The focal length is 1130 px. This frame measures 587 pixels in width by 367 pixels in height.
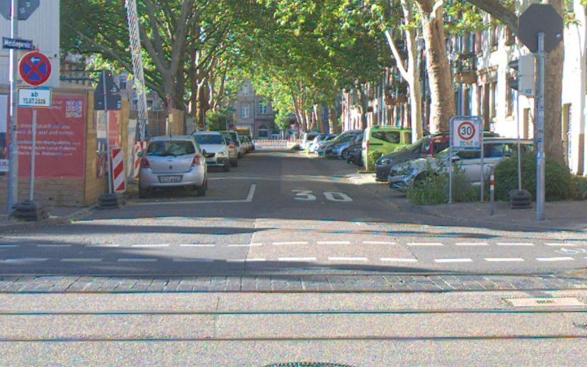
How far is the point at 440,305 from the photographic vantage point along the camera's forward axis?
34.9 ft

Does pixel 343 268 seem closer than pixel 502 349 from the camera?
No

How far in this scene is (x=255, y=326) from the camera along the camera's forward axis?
9454mm

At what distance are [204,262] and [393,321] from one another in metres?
5.21

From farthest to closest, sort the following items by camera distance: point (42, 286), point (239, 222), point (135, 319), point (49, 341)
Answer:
point (239, 222), point (42, 286), point (135, 319), point (49, 341)

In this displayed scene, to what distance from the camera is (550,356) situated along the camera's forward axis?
312 inches

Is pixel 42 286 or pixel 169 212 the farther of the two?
pixel 169 212

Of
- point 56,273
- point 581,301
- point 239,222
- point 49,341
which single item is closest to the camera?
point 49,341

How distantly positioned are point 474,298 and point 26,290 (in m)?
4.68

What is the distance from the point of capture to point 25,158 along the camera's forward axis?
2519 cm

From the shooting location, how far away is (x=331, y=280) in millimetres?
12870

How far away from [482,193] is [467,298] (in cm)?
1373

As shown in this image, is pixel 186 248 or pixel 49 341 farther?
pixel 186 248

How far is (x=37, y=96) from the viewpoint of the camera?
20575 mm

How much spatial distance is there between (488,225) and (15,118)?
348 inches

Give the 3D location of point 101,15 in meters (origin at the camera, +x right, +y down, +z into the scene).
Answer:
(-11.80, -9.91, 70.00)

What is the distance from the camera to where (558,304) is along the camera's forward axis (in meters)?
10.7

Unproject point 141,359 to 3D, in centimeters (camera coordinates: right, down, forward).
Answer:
(-104, 115, 785)

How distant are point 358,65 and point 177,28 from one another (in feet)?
43.2

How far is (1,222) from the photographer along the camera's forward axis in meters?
19.9

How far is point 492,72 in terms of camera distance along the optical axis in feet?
174

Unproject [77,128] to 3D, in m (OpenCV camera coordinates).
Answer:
(-4.78, -1.17, 25.33)

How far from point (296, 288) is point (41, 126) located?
47.6ft
